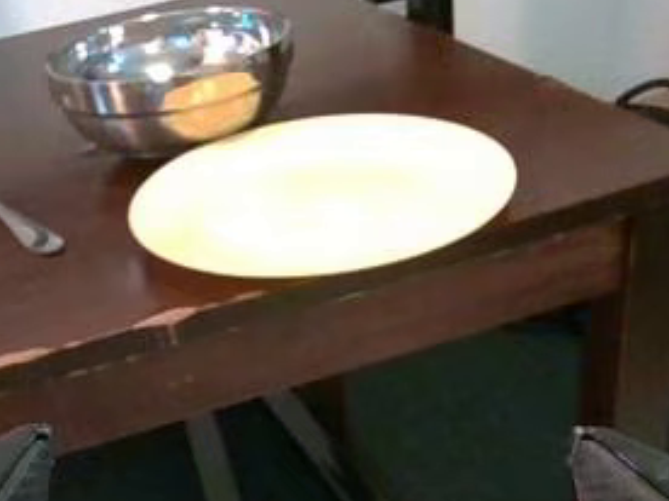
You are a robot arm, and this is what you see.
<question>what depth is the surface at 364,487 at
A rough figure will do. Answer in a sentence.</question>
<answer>From the viewpoint of this photo, the surface at 364,487 is 110 centimeters away.</answer>
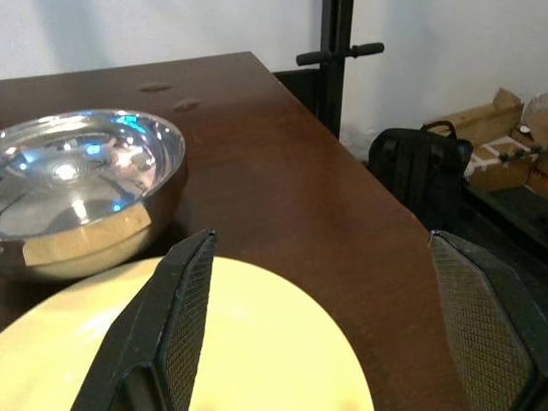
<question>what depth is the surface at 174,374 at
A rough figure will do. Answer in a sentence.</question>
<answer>From the viewpoint of this photo, the surface at 174,374 is 8 centimeters away.</answer>
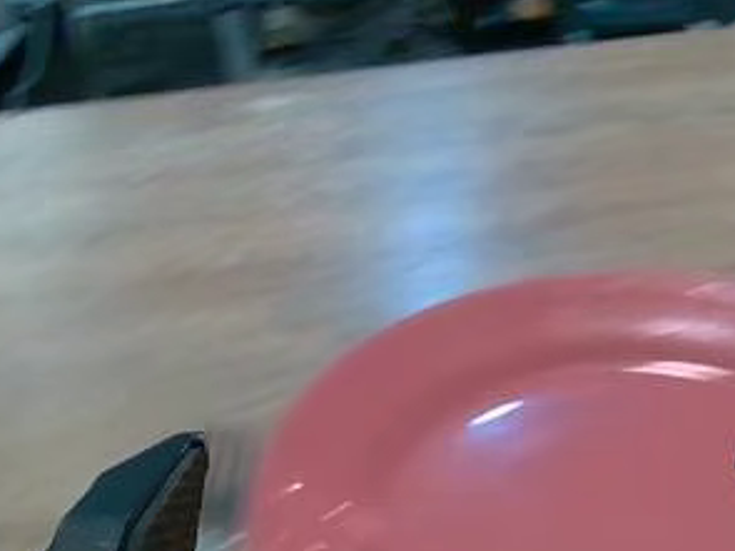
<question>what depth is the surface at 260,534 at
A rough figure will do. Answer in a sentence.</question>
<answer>From the viewpoint of this photo, the surface at 260,534 is 25 centimeters away.</answer>
